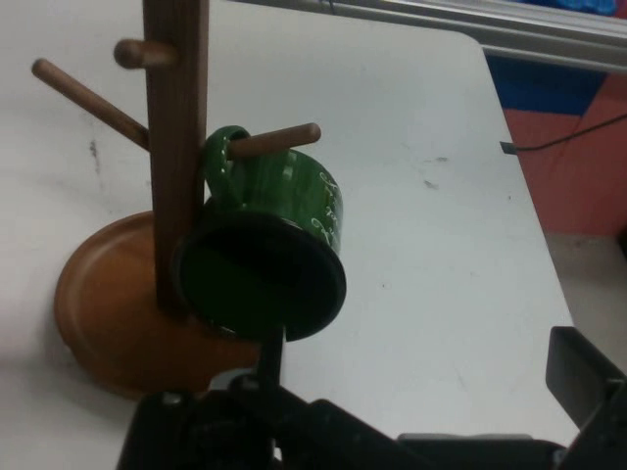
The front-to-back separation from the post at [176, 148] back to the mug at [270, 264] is 6 cm.
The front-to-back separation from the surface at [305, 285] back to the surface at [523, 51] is 58 cm.
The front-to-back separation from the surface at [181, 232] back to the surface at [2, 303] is 7 cm.
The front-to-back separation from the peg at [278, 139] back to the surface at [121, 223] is 14 cm.
